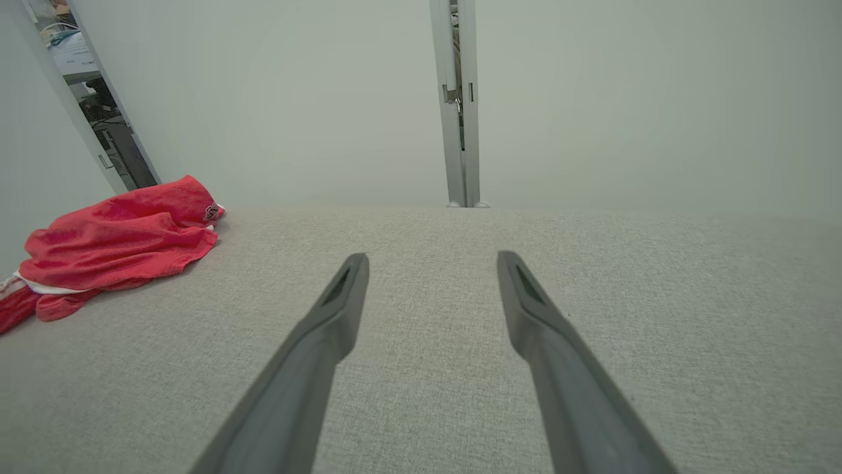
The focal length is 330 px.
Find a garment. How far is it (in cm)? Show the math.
Location: (119, 243)
Endpoints: (87, 207), (119, 289)
Size in pixels = sqrt((119 - 87)^2 + (289 - 207)^2) = 88 px
Actual size: about 10.2 cm
Depth = focal length * actual size / size in pixels = 330 * 10.2 / 88 = 38.2 cm
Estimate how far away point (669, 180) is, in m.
0.632
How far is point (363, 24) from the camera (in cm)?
64.5
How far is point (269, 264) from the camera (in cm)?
38.7
